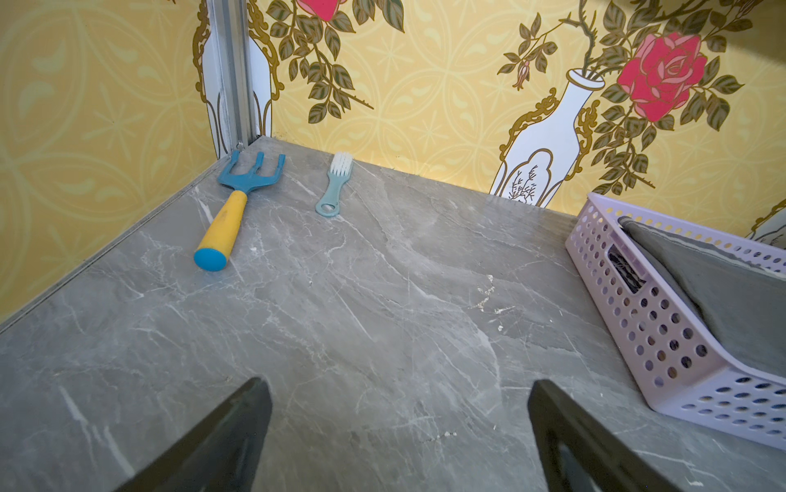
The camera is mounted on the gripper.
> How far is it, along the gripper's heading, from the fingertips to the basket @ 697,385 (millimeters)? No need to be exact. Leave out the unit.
76
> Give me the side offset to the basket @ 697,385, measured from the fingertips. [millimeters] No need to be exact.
right 230
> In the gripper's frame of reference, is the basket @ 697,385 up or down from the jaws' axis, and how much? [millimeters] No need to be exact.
down 99
